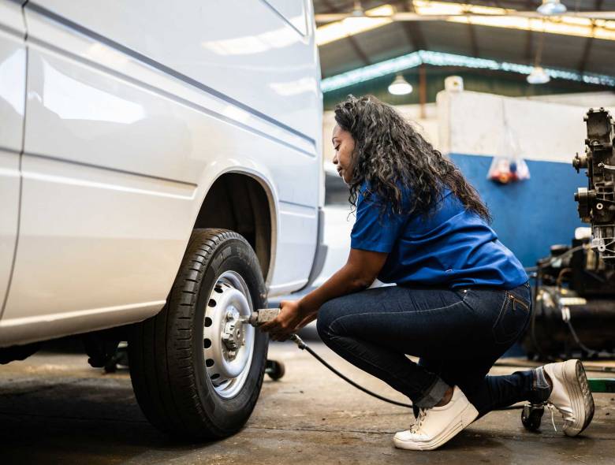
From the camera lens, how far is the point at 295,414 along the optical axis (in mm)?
2855

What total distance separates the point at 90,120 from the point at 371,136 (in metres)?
0.98

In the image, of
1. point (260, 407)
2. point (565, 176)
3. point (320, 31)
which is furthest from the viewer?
point (320, 31)

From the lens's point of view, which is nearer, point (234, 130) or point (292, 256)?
point (234, 130)

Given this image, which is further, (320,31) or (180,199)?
(320,31)

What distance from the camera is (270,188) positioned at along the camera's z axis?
2672 millimetres

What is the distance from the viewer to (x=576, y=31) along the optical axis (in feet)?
45.6

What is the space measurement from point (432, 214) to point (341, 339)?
50 centimetres

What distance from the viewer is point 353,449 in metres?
2.25

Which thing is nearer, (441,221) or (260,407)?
(441,221)

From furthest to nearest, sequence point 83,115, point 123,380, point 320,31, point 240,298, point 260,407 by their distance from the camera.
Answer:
point 320,31
point 123,380
point 260,407
point 240,298
point 83,115

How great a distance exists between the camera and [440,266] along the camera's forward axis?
87.0 inches

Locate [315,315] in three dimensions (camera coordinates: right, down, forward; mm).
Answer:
(29, 288, 2369)

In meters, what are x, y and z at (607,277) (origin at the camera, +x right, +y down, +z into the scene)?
(2.00, 0.30, 4.57)

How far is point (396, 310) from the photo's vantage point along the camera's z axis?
2182mm

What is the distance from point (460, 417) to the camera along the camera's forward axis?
2.25 meters

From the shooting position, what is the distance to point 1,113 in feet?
4.65

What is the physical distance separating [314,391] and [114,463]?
154 centimetres

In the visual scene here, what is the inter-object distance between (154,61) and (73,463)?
4.04 feet

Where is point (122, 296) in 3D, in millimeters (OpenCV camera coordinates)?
(-496, 173, 1840)

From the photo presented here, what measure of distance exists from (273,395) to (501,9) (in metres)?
12.0

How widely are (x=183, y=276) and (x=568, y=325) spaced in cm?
317

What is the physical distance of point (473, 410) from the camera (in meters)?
2.29
